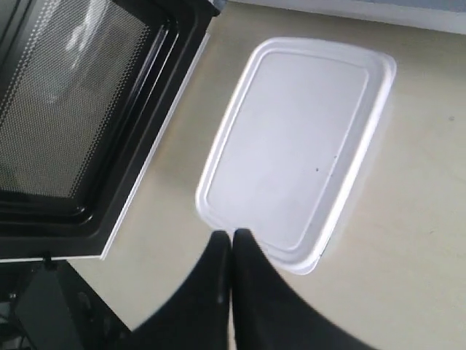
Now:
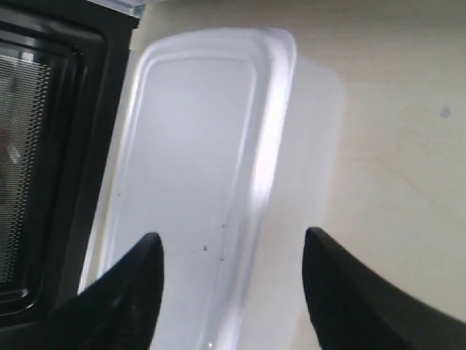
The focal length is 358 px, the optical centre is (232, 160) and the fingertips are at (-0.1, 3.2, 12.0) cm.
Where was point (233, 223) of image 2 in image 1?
[344, 155]
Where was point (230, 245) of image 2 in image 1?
[339, 168]
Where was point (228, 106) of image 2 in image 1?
[344, 90]
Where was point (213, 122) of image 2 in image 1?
[330, 97]
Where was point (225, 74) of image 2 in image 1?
[342, 71]
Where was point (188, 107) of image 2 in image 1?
[306, 85]
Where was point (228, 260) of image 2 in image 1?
[336, 177]
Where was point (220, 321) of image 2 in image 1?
[326, 211]
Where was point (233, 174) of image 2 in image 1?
[346, 128]
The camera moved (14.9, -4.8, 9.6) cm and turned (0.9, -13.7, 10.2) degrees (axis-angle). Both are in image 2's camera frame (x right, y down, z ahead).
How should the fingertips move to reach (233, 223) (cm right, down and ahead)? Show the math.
In image 1: (344, 155)
Lens distortion: small
Without the rotation = (344, 155) rotated by (-0.9, 13.7, -10.2) degrees = (445, 130)
Parallax in x = 445 - 233 = 212 px
Pixels from centre = 445 - 232 = 213 px
Depth = (focal length * move right - pixels from centre * move ahead) / parallax = (358 * 14.9 - 213 * 9.6) / 212 = (5334.2 - 2044.8) / 212 = 3289.4 / 212 = 15.5 cm
Right of the camera = (x - centre x) * depth / focal length = (233 - 232) * 15.5 / 358 = 0.0 cm
Down from the camera = (y - centre y) * depth / focal length = (223 - 160) * 15.5 / 358 = 2.7 cm
Offset = (right, down, depth) - fingertips = (0.0, 2.7, 15.5) - (-0.1, 3.2, 12.0) = (0.1, -0.5, 3.5) cm
Between the fingers? no
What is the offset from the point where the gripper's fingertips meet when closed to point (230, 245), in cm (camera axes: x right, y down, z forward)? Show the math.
In image 1: (339, 168)
Lens distortion: small
Without the rotation = (339, 168) rotated by (-0.9, 13.7, -10.2) degrees = (441, 145)
Parallax in x = 441 - 230 = 211 px
Pixels from centre = 441 - 232 = 209 px
Depth = (focal length * move right - pixels from centre * move ahead) / parallax = (358 * 14.9 - 209 * 9.6) / 211 = (5334.2 - 2006.4) / 211 = 3327.8 / 211 = 15.8 cm
Right of the camera = (x - centre x) * depth / focal length = (230 - 232) * 15.8 / 358 = -0.1 cm
Down from the camera = (y - centre y) * depth / focal length = (245 - 160) * 15.8 / 358 = 3.8 cm
Offset = (right, down, depth) - fingertips = (-0.1, 3.8, 15.8) - (-0.1, 3.2, 12.0) = (0.0, 0.6, 3.8) cm
Between the fingers? no
